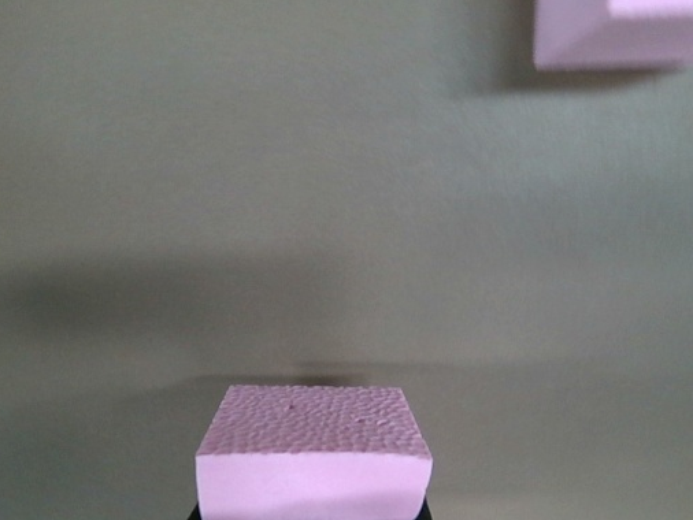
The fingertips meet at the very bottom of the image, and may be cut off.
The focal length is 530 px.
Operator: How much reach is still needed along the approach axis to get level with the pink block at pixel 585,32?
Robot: 0.9 cm more.
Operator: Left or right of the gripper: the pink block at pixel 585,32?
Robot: I'm going with right.
